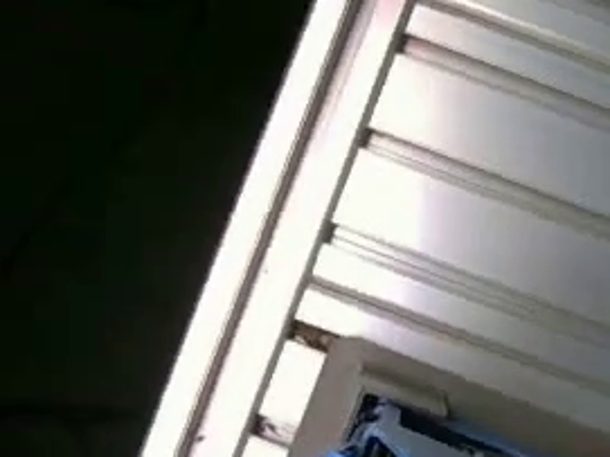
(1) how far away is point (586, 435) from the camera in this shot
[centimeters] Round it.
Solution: Approximately 33 cm.
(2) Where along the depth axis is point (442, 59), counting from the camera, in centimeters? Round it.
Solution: Approximately 35 cm.
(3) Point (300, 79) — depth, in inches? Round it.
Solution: Approximately 14 in.
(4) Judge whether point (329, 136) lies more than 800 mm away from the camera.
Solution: Nope.
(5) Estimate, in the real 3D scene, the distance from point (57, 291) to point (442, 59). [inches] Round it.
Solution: Approximately 39 in.
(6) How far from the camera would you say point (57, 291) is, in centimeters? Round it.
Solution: Approximately 124 cm.
